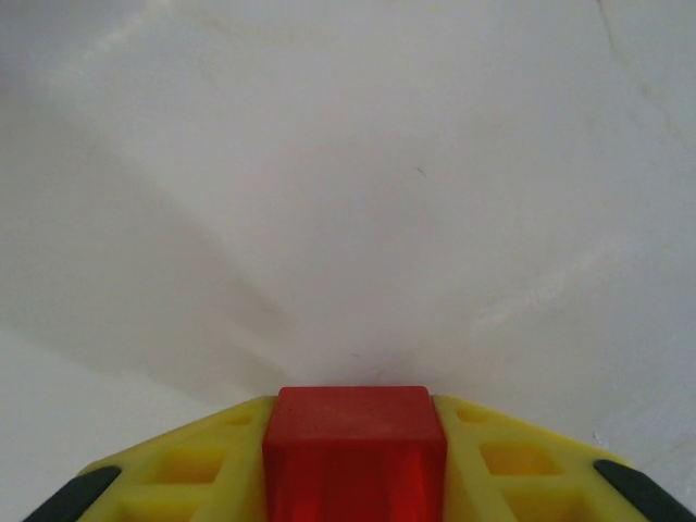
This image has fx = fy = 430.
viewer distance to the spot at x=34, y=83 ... 3.6 inches
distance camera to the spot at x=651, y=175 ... 3.8 inches
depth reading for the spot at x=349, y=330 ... 4.1 inches
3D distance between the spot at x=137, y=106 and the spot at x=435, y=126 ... 2.6 inches
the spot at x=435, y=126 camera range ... 3.7 inches
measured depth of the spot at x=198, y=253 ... 3.9 inches
